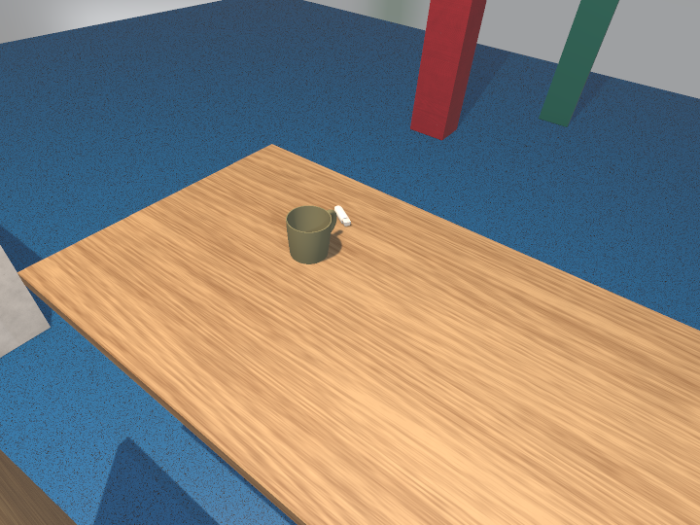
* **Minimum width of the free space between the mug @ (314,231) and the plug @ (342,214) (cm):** 3.4
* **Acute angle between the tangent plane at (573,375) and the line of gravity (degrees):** 90
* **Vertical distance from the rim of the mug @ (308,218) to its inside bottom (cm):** 6.4
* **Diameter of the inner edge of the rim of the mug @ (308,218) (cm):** 7.1
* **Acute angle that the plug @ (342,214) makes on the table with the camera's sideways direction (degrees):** 68
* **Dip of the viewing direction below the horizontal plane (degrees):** 42
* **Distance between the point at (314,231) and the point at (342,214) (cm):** 14.7
